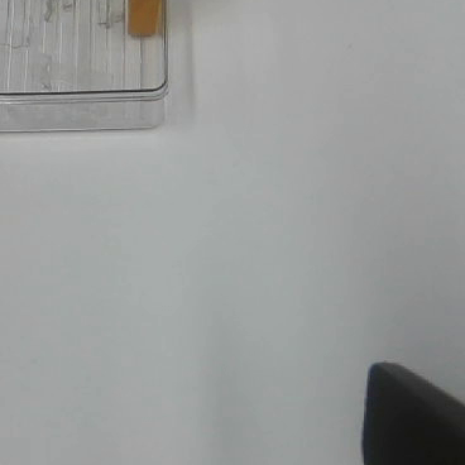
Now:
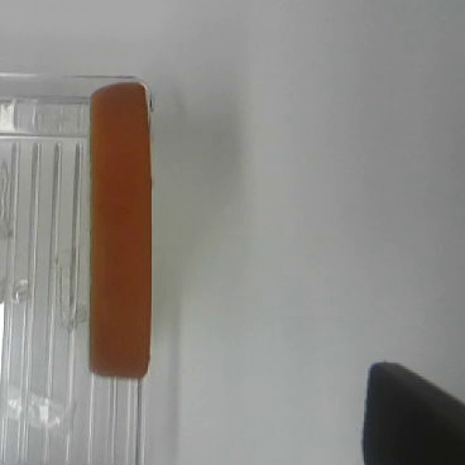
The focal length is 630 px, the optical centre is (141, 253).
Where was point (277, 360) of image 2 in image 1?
[270, 35]
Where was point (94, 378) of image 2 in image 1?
[128, 57]
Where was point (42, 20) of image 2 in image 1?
out of view
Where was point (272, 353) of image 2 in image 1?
[266, 31]
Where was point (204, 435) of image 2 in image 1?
[217, 90]
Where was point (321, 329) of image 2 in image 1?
[302, 12]
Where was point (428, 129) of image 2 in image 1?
out of view
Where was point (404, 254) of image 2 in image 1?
out of view
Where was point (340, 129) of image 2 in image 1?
out of view
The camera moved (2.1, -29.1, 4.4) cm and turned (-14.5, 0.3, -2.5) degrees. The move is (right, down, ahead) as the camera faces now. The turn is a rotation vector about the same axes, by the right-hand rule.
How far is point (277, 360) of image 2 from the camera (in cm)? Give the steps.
Same point in image 1: (270, 35)
Lens distortion: small
With the camera's turn undone = (270, 35) rotated by (14.5, -0.3, 2.5) degrees = (298, -158)
Shift in y = -158 - 360 = -518 px
Pixels from centre = -158 - 253 = -411 px
Depth = (focal length * move down - pixels from centre * move ahead) / shift = (630 * (-29.1) - (-411) * 4.4) / (-518) = (-18333 - (-1808.4)) / (-518) = -16524.6 / (-518) = 31.9 cm
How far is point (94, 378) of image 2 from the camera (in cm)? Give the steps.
Same point in image 1: (128, 57)
Lens distortion: small
With the camera's turn undone = (128, 57) rotated by (14.5, -0.3, 2.5) degrees = (136, -138)
Shift in y = -138 - 378 = -516 px
Pixels from centre = -138 - 253 = -391 px
Depth = (focal length * move down - pixels from centre * move ahead) / shift = (630 * (-29.1) - (-391) * 4.4) / (-516) = (-18333 - (-1720.4)) / (-516) = -16612.6 / (-516) = 32.2 cm
